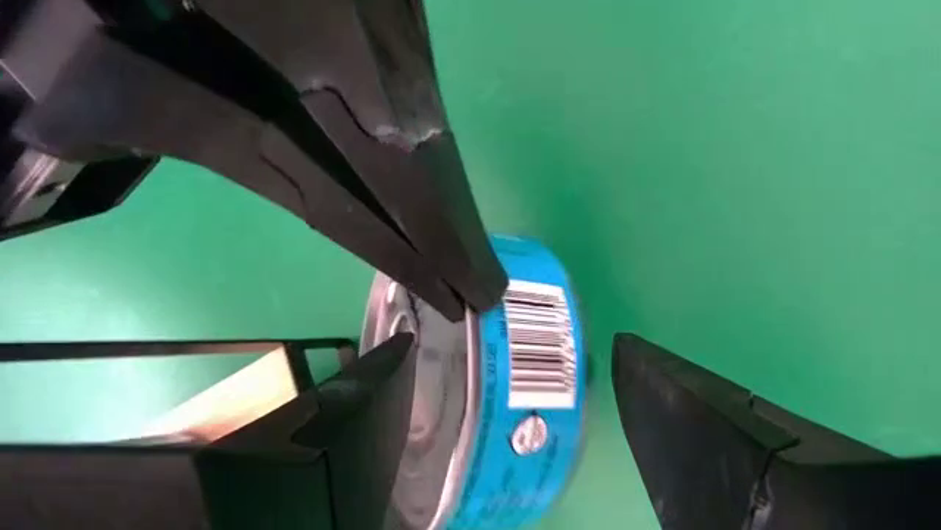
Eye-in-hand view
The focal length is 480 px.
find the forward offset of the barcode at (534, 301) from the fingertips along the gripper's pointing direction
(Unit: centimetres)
approximately 0.7 cm
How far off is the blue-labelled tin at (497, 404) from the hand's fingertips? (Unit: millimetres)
approximately 13 mm
